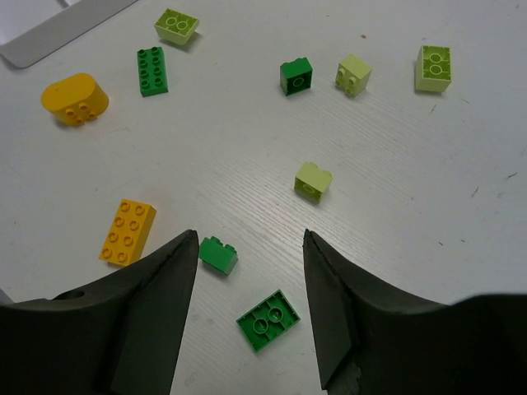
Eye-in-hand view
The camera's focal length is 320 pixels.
Query: If this image were projected onto a thin translucent screen, which side of the small green brick near x=297, y=72 would the yellow brick near x=128, y=232 seem to be on, left or right, to someone standing behind the screen?
A: right B: left
Result: A: right
Query: Rotating the image by a half turn, which half holds the yellow brick near x=128, y=232, left or right?
A: left B: right
Result: B: right
Query: To crop the small green brick near x=297, y=72 out of the photo while keeping the yellow brick near x=128, y=232, which edge should you trim from: top or bottom?
A: top B: bottom
Result: A: top
